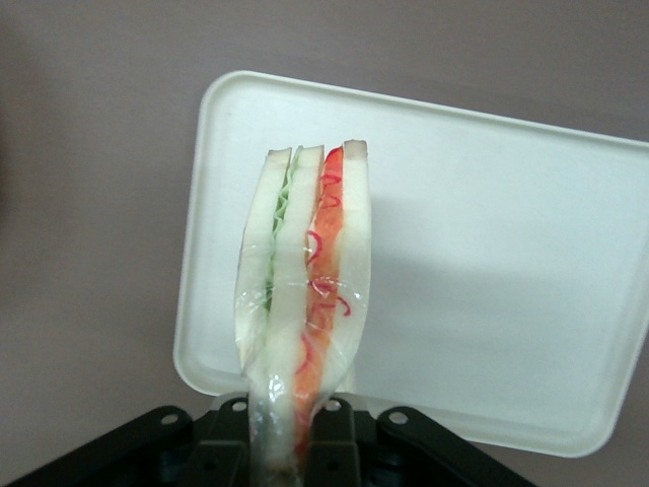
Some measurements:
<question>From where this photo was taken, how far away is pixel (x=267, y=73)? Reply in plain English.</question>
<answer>Seen from the camera, pixel (x=267, y=73) lies at a depth of 304 mm.</answer>
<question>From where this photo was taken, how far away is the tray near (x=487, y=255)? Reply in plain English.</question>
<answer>Seen from the camera, the tray near (x=487, y=255) lies at a depth of 322 mm.</answer>
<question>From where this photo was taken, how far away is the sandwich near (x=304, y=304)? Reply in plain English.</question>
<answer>Seen from the camera, the sandwich near (x=304, y=304) lies at a depth of 133 mm.</answer>
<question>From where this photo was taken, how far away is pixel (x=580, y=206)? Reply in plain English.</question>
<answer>Seen from the camera, pixel (x=580, y=206) lies at a depth of 313 mm.</answer>
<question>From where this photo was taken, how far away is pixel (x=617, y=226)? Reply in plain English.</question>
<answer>Seen from the camera, pixel (x=617, y=226) lies at a depth of 314 mm.</answer>
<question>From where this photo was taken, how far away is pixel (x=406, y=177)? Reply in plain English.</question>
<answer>Seen from the camera, pixel (x=406, y=177) lies at a depth of 313 mm.</answer>
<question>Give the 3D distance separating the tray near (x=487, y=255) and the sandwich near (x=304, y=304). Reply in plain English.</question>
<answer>The Euclidean distance from the tray near (x=487, y=255) to the sandwich near (x=304, y=304) measures 234 mm.</answer>
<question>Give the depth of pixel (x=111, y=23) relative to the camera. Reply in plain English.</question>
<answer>In camera coordinates, pixel (x=111, y=23) has a depth of 302 mm.</answer>
